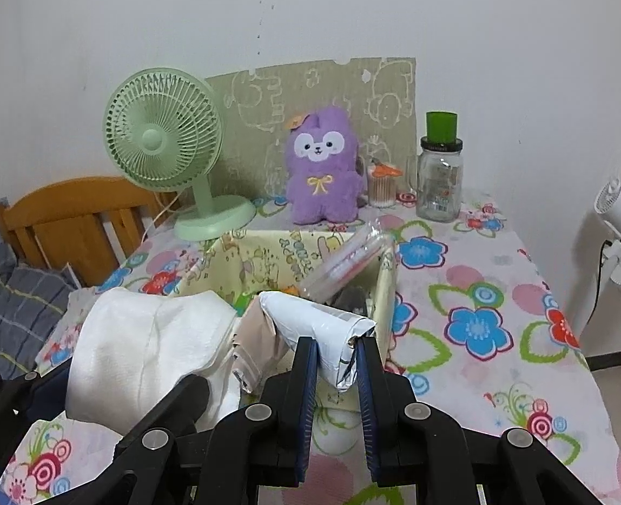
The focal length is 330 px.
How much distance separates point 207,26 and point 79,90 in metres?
0.407

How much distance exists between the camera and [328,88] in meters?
0.592

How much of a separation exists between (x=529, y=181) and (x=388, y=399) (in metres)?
0.720

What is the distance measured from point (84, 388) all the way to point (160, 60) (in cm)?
72.2

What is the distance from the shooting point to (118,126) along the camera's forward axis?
451 millimetres

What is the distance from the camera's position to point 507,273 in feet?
1.323

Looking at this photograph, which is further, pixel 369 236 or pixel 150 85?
pixel 150 85

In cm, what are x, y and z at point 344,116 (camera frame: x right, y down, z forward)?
(6.1, -25.9, 59.8)

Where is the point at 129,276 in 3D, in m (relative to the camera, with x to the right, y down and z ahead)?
(-0.317, 0.039, 0.522)

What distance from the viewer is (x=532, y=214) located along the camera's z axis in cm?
63.9

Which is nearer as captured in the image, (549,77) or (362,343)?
(362,343)

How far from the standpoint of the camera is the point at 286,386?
91mm

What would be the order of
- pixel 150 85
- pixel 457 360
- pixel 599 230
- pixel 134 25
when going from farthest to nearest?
pixel 599 230 → pixel 134 25 → pixel 150 85 → pixel 457 360

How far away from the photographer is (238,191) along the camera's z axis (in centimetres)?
74.1

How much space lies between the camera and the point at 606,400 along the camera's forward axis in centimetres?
77.8

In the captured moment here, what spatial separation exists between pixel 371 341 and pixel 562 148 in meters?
0.725

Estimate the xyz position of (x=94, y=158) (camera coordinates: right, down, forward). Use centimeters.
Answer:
(-58.5, -25.6, 73.9)

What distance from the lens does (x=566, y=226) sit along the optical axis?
0.633 m

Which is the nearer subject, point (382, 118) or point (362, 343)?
point (362, 343)

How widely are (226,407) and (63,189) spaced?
3.241 ft

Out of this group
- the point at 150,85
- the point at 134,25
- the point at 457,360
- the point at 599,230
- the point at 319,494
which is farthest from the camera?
the point at 599,230

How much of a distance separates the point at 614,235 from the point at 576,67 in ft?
1.193

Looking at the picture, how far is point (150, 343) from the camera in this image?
12.5cm
